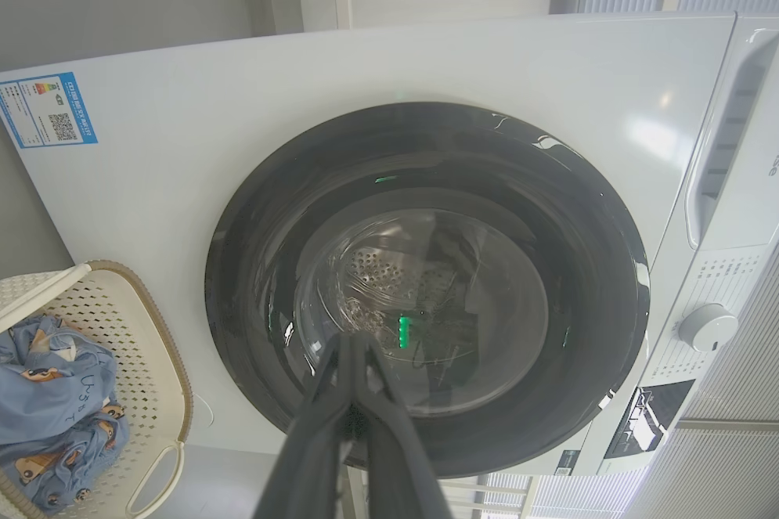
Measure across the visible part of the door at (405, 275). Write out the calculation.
True span ≈ 43.0 cm
Edge pixels: (218, 222), (640, 342)
Apparent span = √((640 - 218)² + (342 - 222)²) = 439 px
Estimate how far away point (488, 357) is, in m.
0.48
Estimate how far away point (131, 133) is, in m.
0.37
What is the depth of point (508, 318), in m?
0.45
